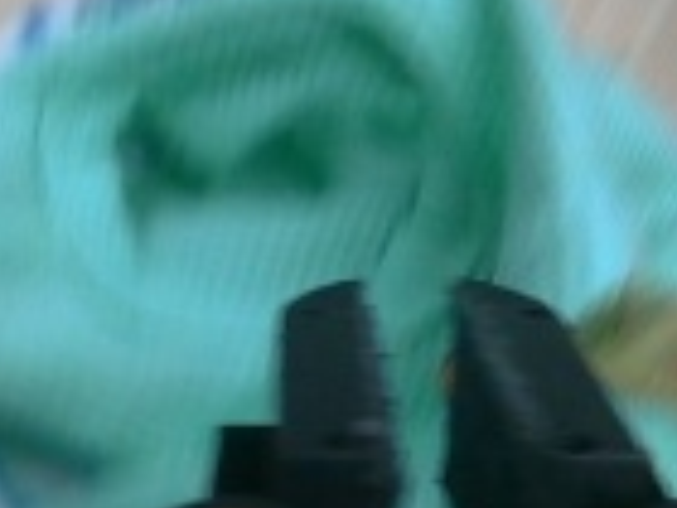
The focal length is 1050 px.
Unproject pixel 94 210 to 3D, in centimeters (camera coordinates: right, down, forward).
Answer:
(-4.0, -0.7, 17.2)

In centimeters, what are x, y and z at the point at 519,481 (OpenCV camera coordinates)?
(1.4, 1.7, 7.9)

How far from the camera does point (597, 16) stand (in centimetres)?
24.3

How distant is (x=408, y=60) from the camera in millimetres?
173

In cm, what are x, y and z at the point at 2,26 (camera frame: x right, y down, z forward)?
(-7.0, -4.7, 22.1)

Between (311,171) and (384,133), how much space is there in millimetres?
14

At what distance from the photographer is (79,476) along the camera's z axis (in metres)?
0.16

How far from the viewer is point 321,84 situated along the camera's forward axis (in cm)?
18.0

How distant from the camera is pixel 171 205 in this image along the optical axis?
0.18m

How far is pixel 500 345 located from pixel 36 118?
0.339ft

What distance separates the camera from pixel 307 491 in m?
0.08

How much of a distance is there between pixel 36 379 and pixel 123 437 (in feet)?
0.05

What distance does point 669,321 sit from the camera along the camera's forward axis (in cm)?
12.4

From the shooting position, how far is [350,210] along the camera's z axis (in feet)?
0.59

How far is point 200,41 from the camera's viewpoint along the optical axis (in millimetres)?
178
